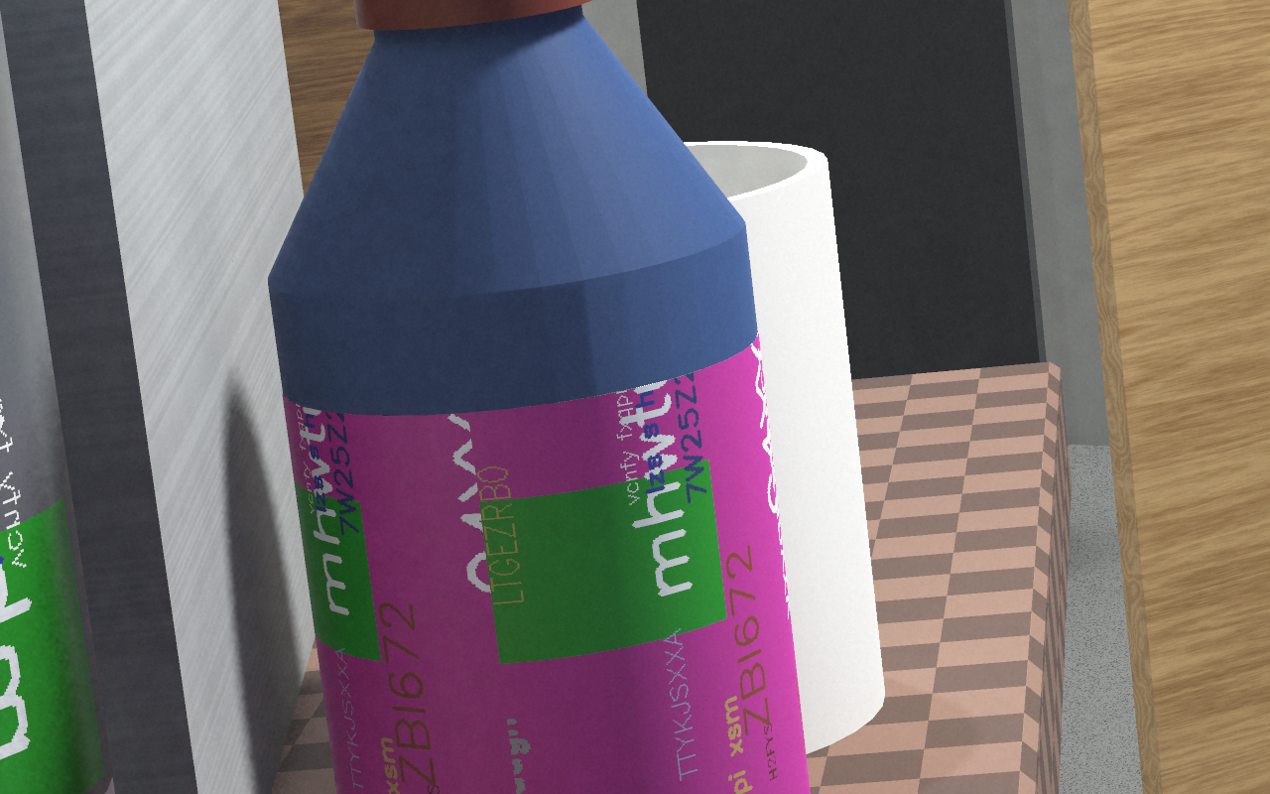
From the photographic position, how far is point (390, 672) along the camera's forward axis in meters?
0.51

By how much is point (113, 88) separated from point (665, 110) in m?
2.70

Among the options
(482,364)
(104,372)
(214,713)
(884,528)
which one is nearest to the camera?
(482,364)

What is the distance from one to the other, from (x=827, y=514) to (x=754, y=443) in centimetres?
12.1

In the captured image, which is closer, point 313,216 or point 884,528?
point 313,216

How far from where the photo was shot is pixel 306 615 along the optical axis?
72.5cm

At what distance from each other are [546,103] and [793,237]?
0.424ft

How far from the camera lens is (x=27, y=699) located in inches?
19.44

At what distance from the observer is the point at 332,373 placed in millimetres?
501

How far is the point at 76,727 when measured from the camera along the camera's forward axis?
504 millimetres

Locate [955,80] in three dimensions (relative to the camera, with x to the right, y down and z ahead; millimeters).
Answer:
(250, -246, 3221)

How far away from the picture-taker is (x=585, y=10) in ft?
13.03

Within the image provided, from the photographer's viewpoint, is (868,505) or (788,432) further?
(868,505)

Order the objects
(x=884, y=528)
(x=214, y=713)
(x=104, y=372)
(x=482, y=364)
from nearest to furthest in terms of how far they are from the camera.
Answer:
(x=482, y=364)
(x=104, y=372)
(x=214, y=713)
(x=884, y=528)

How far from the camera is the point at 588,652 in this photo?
49.8 centimetres

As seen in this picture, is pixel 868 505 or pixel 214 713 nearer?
pixel 214 713

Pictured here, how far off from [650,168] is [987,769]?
147 millimetres

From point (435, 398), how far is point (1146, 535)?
1154 millimetres

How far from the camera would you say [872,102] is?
3232 millimetres

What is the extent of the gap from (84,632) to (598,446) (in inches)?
2.72

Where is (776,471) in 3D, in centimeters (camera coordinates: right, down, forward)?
(2.1, 1.1, 62.3)

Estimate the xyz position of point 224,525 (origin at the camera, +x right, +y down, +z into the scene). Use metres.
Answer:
(-0.062, 0.019, 0.625)

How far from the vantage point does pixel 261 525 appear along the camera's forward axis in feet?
2.21
